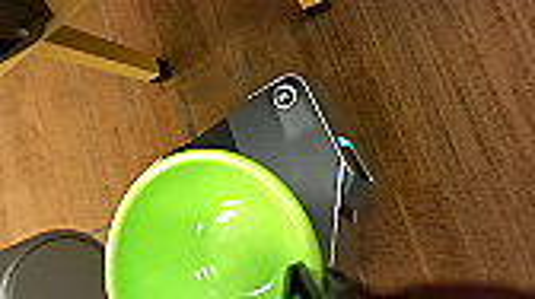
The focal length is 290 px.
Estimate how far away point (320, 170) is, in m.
0.612
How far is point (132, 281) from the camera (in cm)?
15.2
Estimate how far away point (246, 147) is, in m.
0.711
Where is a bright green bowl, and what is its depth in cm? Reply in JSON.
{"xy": [211, 233], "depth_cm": 17.7}
